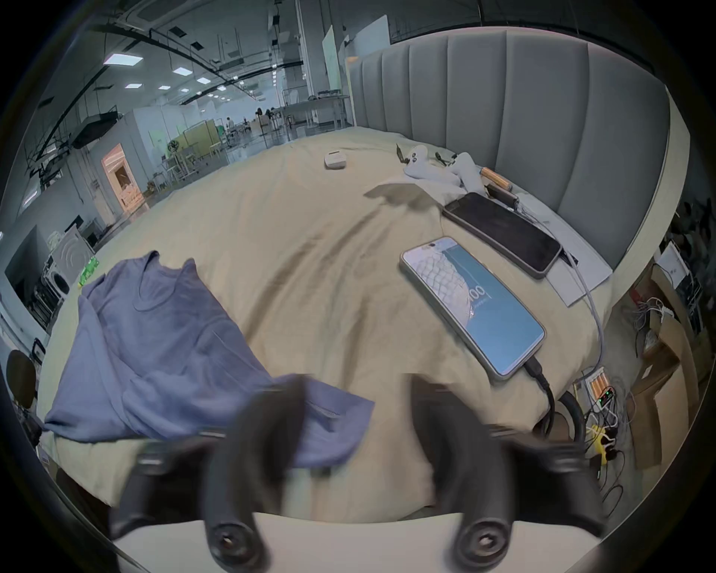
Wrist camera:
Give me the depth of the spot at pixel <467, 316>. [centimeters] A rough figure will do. 16
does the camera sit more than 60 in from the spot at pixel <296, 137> yes
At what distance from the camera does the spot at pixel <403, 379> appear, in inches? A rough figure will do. 5
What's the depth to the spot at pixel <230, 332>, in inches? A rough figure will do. 7
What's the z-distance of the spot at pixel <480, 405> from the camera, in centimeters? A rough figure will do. 12
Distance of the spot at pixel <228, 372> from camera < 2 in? no
